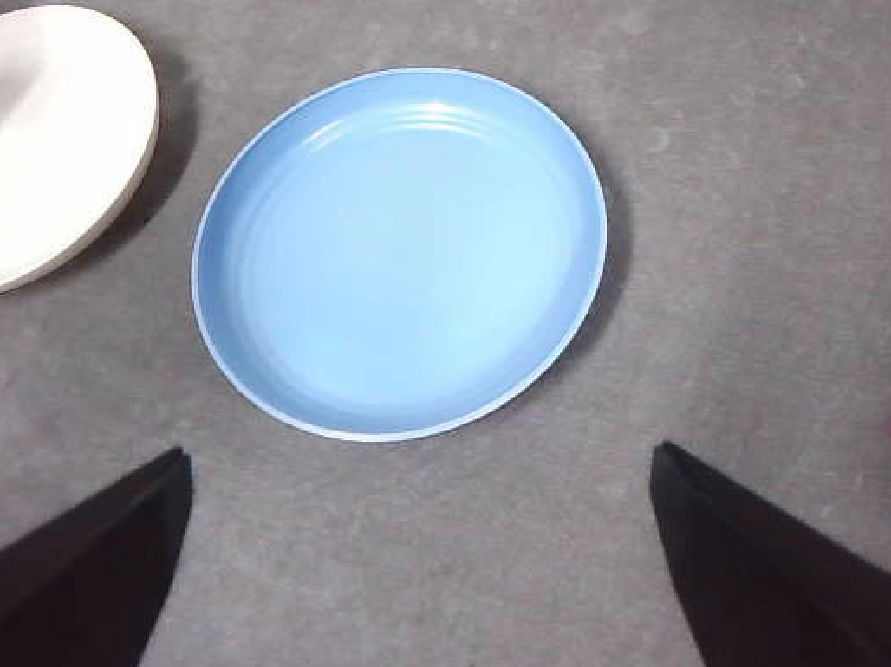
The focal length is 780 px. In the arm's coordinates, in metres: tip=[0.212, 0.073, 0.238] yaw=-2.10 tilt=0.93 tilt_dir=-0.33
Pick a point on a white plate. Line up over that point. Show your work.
White plate: pixel (11, 156)
Going straight down, the gripper lands at: (555, 635)
Offset right in the picture ≈ -0.287 m
Offset up in the picture ≈ 0.254 m
Picture right, in the arm's axes = (cos(yaw), sin(yaw)) = (cos(-2.10), sin(-2.10)) = (-0.505, -0.863)
Picture up, in the arm's axes = (-sin(yaw), cos(yaw)) = (0.863, -0.505)
Move = offset right × picture right + offset up × picture up = -0.287 × (-0.505, -0.863) + 0.254 × (0.863, -0.505) = (0.364, 0.119) m
New position = tip + move = (0.212, 0.073) + (0.364, 0.119) = (0.576, 0.192) m
Distance to move = √(0.364² + 0.119²) = 0.383 m
Lined up before moving (within 0.02 m)? 0.383 ≥ 0.02, so no
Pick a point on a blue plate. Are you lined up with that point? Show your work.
Blue plate: pixel (399, 253)
Going straight down, the gripper lands at: (555, 635)
Offset right in the picture ≈ -0.062 m
Offset up in the picture ≈ 0.173 m
Picture right, in the arm's axes = (cos(yaw), sin(yaw)) = (cos(-2.10), sin(-2.10)) = (-0.505, -0.863)
Picture up, in the arm's axes = (-sin(yaw), cos(yaw)) = (0.863, -0.505)
Move = offset right × picture right + offset up × picture up = -0.062 × (-0.505, -0.863) + 0.173 × (0.863, -0.505) = (0.181, -0.034) m
New position = tip + move = (0.212, 0.073) + (0.181, -0.034) = (0.393, 0.039) m
Distance to move = √(0.181² + (-0.034)²) = 0.184 m
Lined up (within 0.02 m)? 0.184 ≥ 0.02, so no
